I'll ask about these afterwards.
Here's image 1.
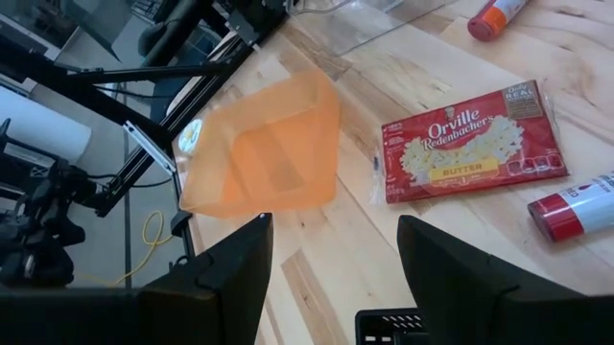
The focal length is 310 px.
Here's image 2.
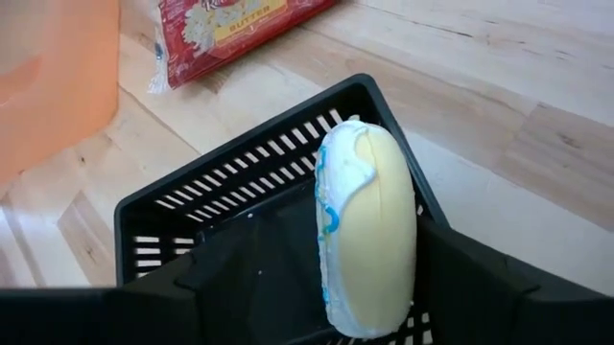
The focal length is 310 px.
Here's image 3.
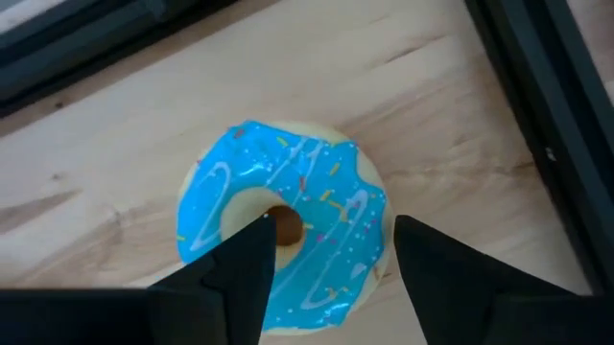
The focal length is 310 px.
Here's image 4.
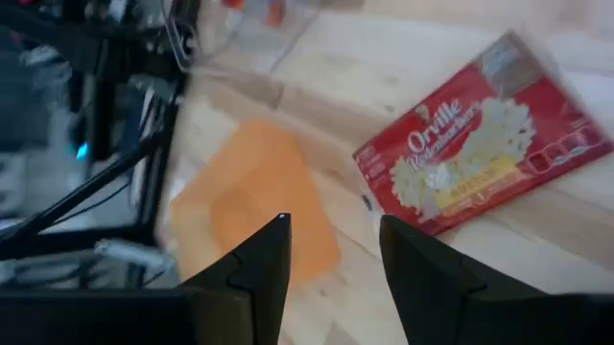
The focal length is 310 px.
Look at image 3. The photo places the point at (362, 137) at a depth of six inches.
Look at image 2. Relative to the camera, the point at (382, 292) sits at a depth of three inches.
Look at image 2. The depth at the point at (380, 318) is four inches.
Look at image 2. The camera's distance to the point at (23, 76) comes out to fifteen inches.
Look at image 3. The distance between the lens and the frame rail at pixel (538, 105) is five inches.
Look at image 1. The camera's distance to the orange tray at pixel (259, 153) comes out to twenty-one inches.
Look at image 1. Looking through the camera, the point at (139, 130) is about twenty-eight inches away.
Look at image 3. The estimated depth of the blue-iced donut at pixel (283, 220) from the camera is five inches.
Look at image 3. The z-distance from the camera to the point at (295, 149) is four inches.
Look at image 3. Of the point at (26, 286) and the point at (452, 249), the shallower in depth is the point at (452, 249).
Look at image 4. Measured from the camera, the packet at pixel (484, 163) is nine inches away.
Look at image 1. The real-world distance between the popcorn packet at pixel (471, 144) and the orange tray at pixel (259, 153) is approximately thirteen inches.
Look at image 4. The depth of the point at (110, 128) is thirty-six inches.
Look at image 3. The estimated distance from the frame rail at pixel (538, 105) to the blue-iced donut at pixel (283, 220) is four inches.
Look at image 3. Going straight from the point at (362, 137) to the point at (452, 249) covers three inches.
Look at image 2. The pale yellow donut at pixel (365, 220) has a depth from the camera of three inches.
